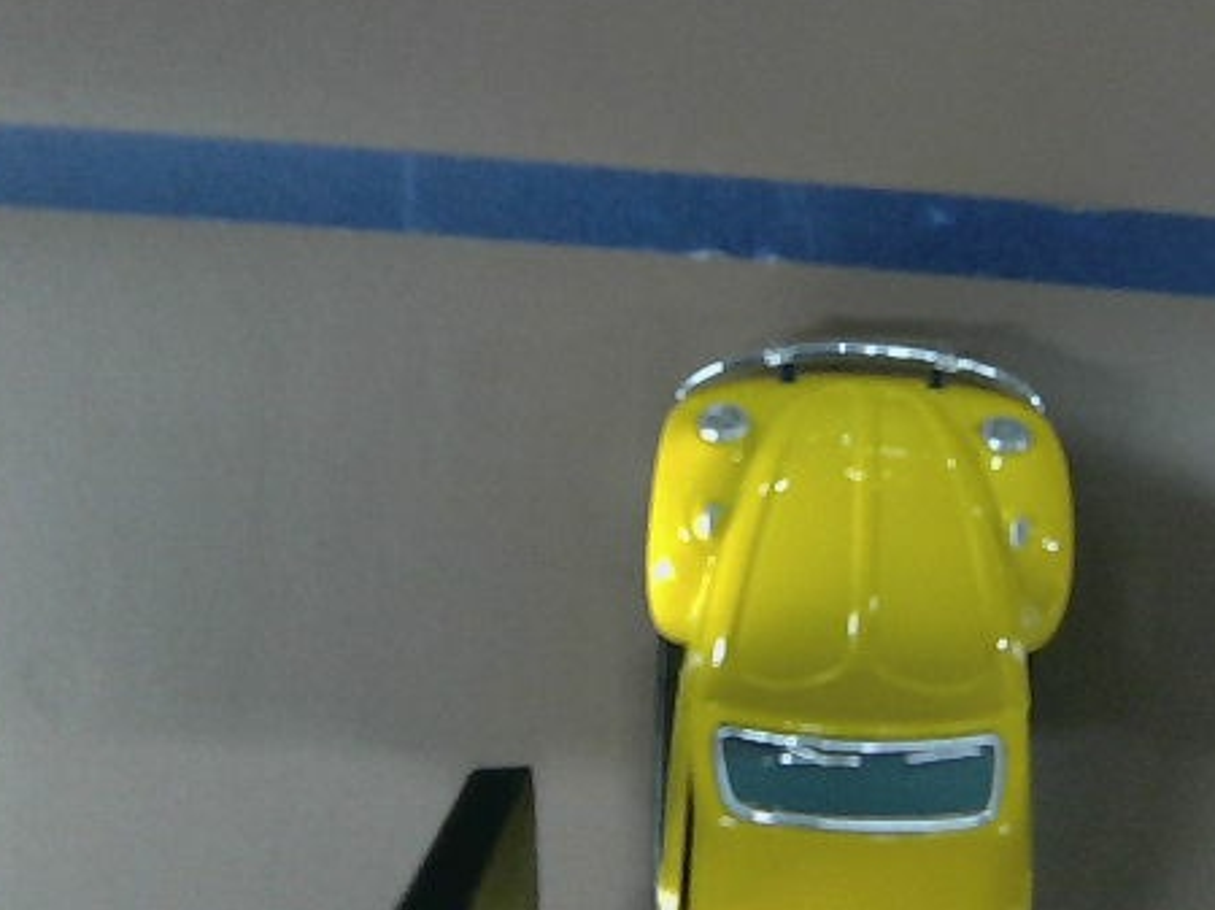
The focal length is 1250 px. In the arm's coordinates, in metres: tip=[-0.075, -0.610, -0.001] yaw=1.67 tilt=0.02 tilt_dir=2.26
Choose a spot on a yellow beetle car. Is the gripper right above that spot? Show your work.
Yellow beetle car: pixel (857, 541)
Where the gripper would land: (887, 804)
Offset right in the picture ≈ -0.005 m
Offset up in the picture ≈ 0.041 m
Picture right, in the arm's axes = (cos(yaw), sin(yaw)) = (cos(1.67), sin(1.67)) = (-0.099, 0.995)
Picture up, in the arm's axes = (-sin(yaw), cos(yaw)) = (-0.995, -0.099)
Move = offset right * picture right + offset up * picture up = -0.005 * (-0.099, 0.995) + 0.041 * (-0.995, -0.099) = (-0.040, -0.009) m
Goal = tip + move = (-0.075, -0.610) + (-0.040, -0.009) = (-0.115, -0.619) m
Length of the move = sqrt((-0.040)^2 + (-0.009)^2) = 0.041 m
Lined up (within 0.02 m)? 0.041 >= 0.02, so no
